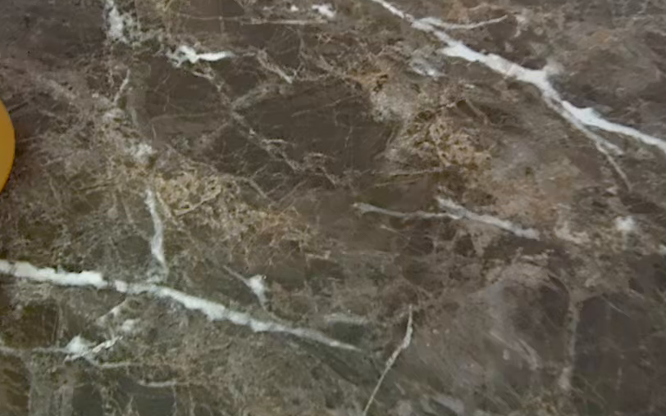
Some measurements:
From where the picture was taken, the spot at 492,52 is about 28 centimeters away.
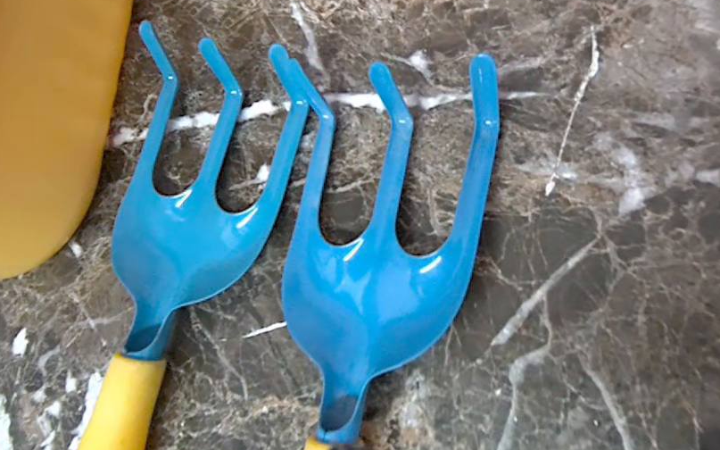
From where the picture was taken, the spot at 593,409 is about 17 centimeters away.
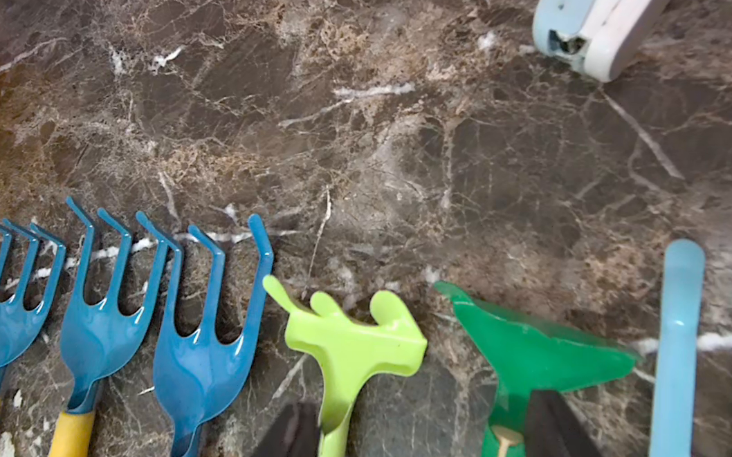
From where the picture was taken, the spot at 526,310 is about 19 centimeters away.
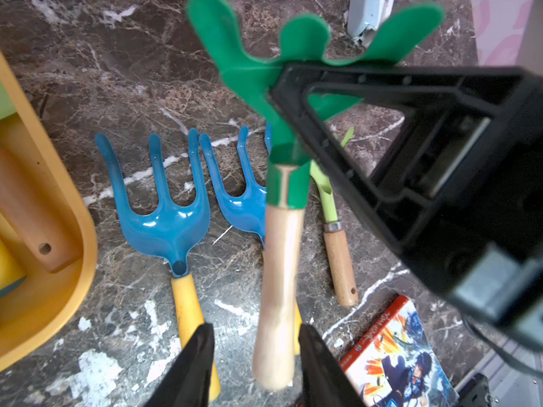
From where the picture was taken, the spot at 277,96 is about 9 centimeters away.
